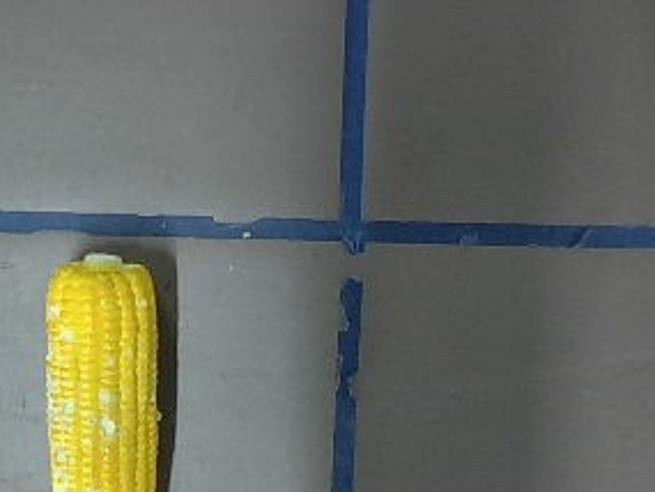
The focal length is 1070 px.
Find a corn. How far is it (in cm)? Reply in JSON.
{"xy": [102, 297], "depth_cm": 44.2}
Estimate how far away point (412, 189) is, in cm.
47.3
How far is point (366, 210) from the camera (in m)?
0.476
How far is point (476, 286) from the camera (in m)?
0.480
